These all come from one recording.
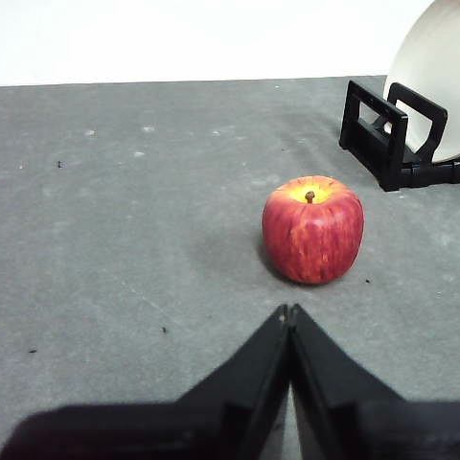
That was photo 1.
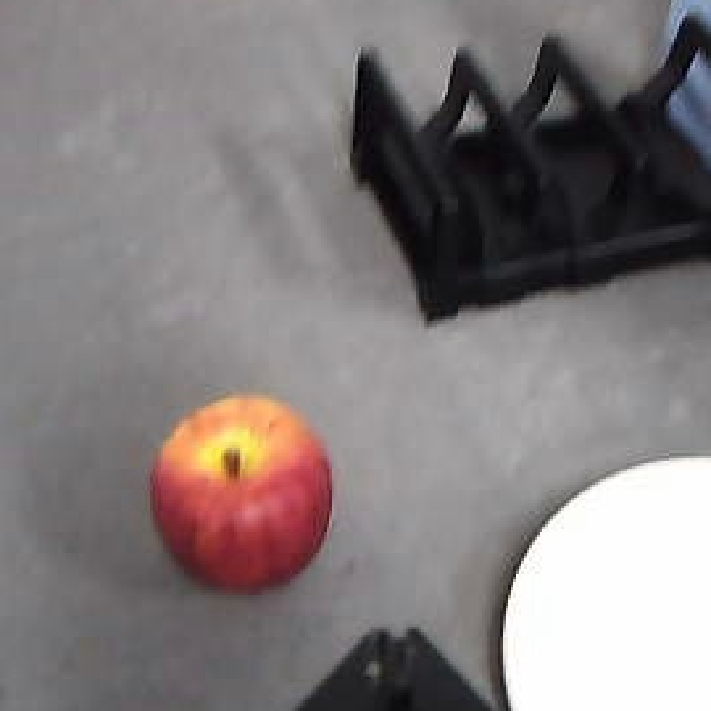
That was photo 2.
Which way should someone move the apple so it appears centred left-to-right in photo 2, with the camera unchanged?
right
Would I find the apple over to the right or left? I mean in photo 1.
right
